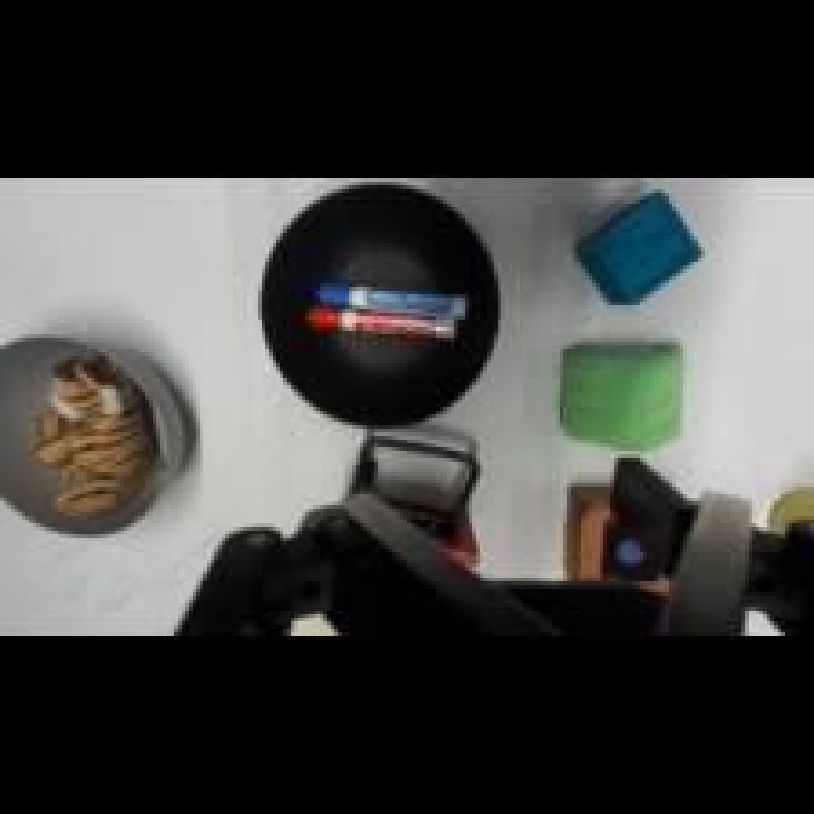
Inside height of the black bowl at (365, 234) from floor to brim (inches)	2.2in
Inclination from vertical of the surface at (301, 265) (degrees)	28°
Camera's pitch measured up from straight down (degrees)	13°
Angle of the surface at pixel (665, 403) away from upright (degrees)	50°
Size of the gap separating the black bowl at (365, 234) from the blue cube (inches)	2.7in
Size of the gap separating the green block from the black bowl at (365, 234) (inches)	2.8in
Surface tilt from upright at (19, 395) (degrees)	29°
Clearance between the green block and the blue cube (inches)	1.4in
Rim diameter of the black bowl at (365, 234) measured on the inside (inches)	6.6in
